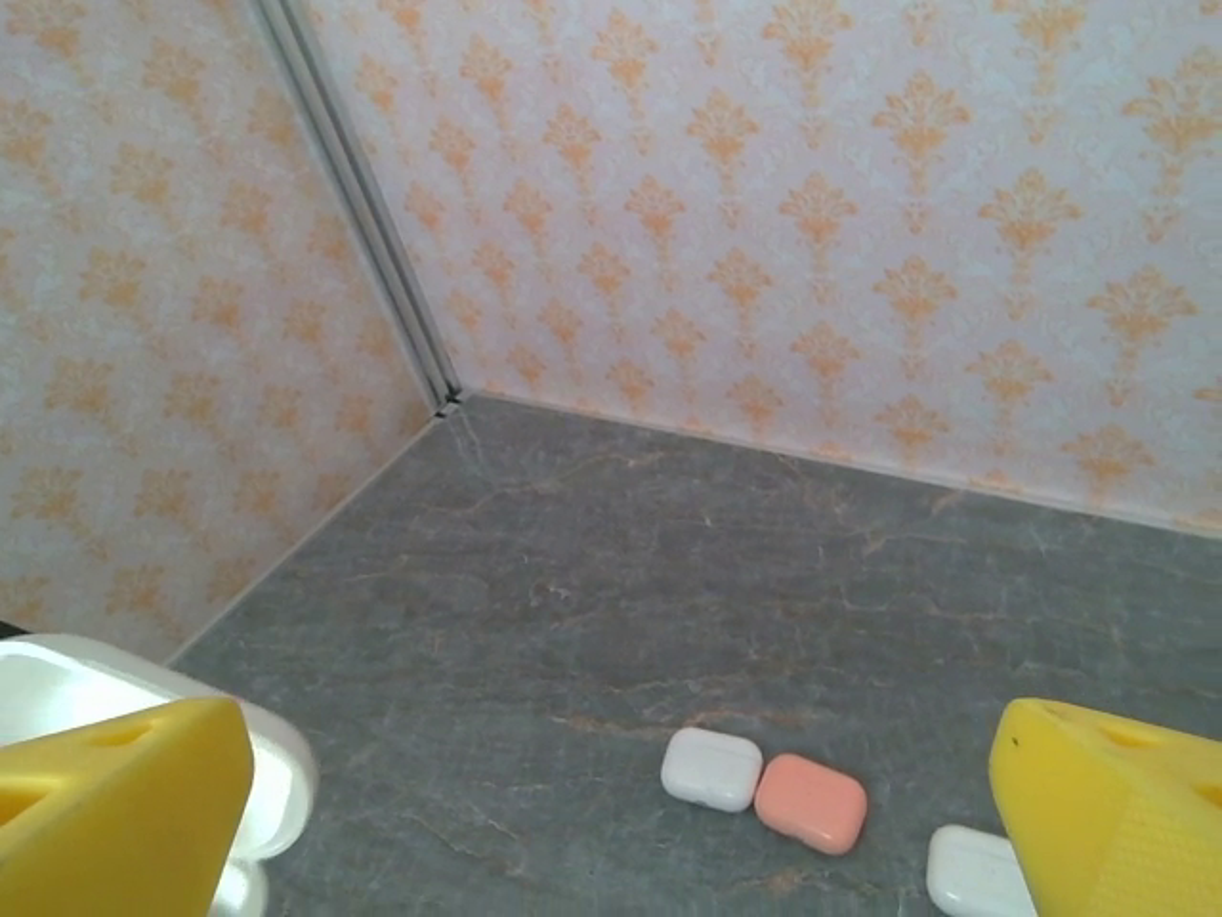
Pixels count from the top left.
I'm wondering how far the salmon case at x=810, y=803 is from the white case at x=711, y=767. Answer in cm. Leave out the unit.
6.2
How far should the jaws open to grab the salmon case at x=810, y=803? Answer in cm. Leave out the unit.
5.9
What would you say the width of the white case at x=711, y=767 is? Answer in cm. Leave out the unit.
5.9
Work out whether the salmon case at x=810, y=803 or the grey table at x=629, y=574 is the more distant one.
grey table
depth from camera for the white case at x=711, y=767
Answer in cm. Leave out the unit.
45.3
